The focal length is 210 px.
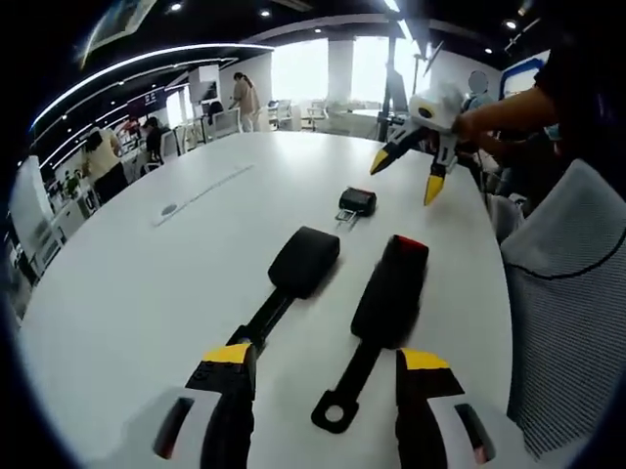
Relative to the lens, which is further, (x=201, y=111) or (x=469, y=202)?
(x=201, y=111)

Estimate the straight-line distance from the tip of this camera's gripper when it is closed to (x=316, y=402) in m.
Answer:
0.06

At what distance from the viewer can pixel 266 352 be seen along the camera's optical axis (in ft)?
0.51

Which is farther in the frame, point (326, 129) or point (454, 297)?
point (326, 129)

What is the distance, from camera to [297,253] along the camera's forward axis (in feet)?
0.66

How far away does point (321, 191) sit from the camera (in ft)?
1.16

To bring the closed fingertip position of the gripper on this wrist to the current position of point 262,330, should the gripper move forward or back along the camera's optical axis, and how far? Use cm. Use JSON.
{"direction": "forward", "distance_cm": 5.0}

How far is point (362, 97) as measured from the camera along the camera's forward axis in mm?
2873

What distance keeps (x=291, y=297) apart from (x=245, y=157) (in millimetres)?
497

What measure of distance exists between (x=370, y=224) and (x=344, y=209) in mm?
45

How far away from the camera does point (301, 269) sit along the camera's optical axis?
0.19 metres

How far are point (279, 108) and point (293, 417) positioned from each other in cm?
431.6

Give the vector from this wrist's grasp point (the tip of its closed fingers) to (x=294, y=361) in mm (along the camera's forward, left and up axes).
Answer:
(35, 27, -32)

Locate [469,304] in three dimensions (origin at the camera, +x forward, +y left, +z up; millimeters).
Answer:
(186, -166, -61)

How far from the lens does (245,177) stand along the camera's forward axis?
16.38 inches

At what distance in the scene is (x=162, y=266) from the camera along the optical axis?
0.21m

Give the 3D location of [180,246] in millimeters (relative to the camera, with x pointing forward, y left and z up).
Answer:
(245, 205, 5)

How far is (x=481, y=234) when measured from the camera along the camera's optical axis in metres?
0.28

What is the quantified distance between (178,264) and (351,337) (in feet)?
0.74

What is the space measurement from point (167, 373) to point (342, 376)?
0.513 ft

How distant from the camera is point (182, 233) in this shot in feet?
0.89

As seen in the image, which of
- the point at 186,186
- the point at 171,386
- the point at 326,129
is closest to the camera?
the point at 171,386

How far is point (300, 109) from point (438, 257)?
4127mm

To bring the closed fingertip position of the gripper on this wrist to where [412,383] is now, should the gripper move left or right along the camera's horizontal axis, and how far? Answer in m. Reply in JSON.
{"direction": "right", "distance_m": 0.033}

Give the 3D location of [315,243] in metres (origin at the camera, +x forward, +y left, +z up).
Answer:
(0.210, 0.008, 0.007)

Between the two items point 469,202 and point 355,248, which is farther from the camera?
point 469,202

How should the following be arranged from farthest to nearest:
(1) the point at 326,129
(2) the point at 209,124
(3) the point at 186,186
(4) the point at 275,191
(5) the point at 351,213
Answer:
(1) the point at 326,129, (2) the point at 209,124, (3) the point at 186,186, (4) the point at 275,191, (5) the point at 351,213
